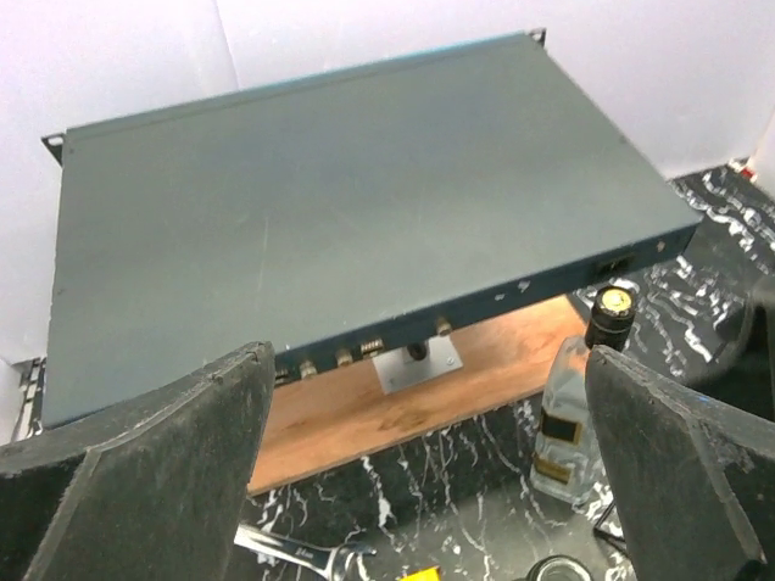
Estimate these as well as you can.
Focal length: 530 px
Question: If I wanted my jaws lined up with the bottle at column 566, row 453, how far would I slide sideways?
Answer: For the bottle at column 566, row 453: 4.6 in to the right.

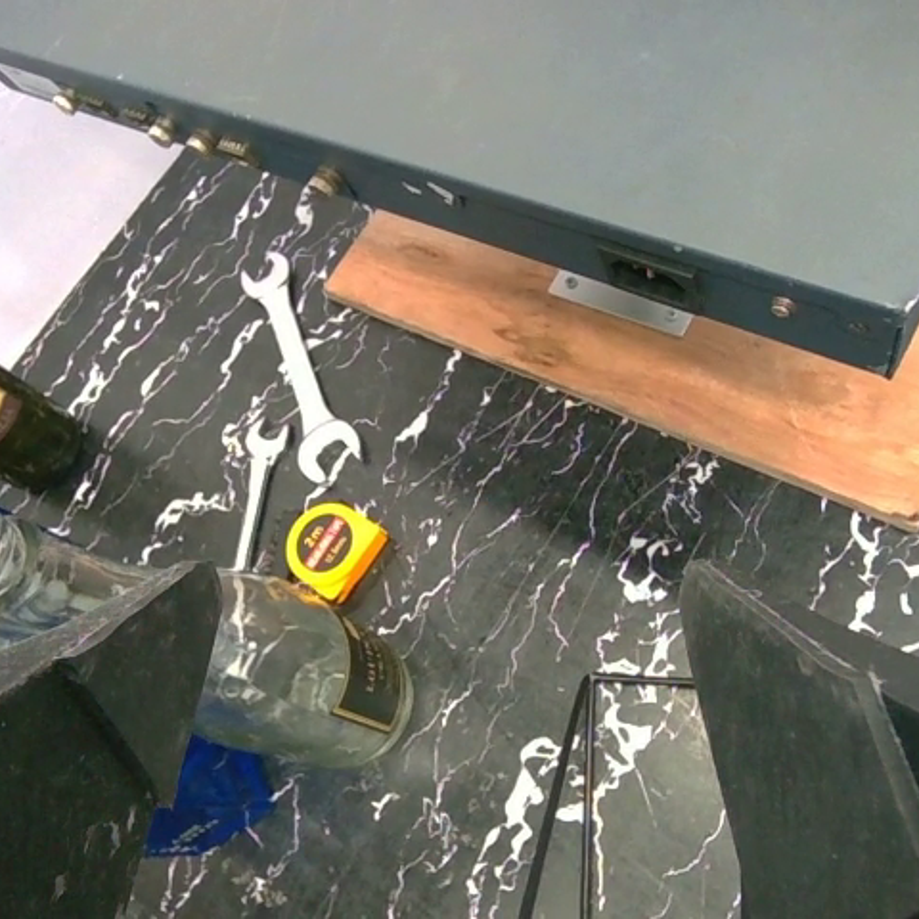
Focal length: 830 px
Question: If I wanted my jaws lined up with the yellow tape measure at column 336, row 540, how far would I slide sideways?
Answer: For the yellow tape measure at column 336, row 540: 2.7 in to the left.

